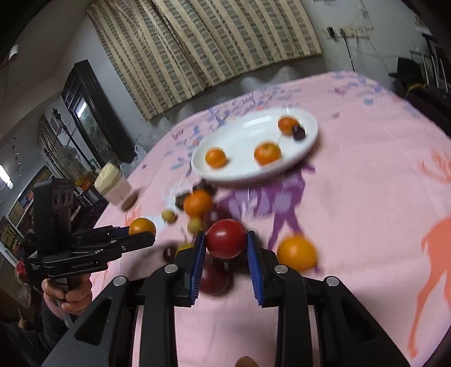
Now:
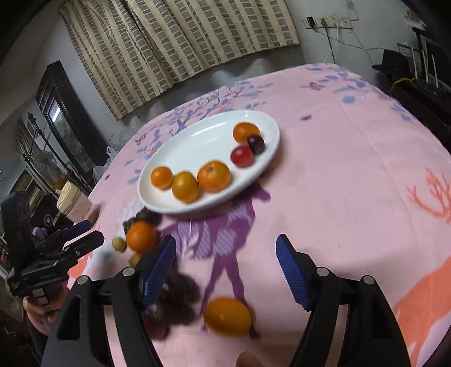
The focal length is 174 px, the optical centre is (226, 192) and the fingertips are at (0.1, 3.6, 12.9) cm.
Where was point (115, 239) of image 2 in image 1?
[165, 212]
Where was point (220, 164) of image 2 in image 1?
[272, 145]
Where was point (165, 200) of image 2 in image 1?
[223, 172]
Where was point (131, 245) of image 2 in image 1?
[189, 211]
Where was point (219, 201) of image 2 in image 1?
[274, 173]
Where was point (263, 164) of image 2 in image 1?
[308, 146]
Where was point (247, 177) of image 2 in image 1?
[296, 155]
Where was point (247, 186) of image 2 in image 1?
[296, 162]
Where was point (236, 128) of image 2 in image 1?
[280, 121]
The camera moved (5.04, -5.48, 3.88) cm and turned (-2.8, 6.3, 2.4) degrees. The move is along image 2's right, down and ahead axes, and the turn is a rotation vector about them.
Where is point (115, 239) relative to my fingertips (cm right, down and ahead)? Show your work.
Same point in image 1: (165, 212)
Lens distortion: too large to triangulate
Depth by eye ≈ 23.7 cm
Right of the camera ≈ -18.2 cm
Down from the camera ≈ 7.7 cm
Offset = (right, down, depth) - fingertips = (-18.2, 7.7, 23.7) - (0.1, 3.6, 12.9) = (-18.3, 4.1, 10.8) cm
Would the fingertips close on that exact spot? no
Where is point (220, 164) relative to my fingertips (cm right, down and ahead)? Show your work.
Same point in image 1: (272, 145)
Lens distortion: too large to triangulate
Depth by eye ≈ 21.9 cm
Right of the camera = (x - centre x) × depth / focal length = (220 - 226) × 21.9 / 174 = -0.8 cm
Down from the camera = (y - centre y) × depth / focal length = (164 - 192) × 21.9 / 174 = -3.5 cm
Offset = (right, down, depth) - fingertips = (-0.8, -3.5, 21.9) - (0.1, 3.6, 12.9) = (-0.9, -7.1, 9.0) cm
Would the fingertips close on that exact spot? no
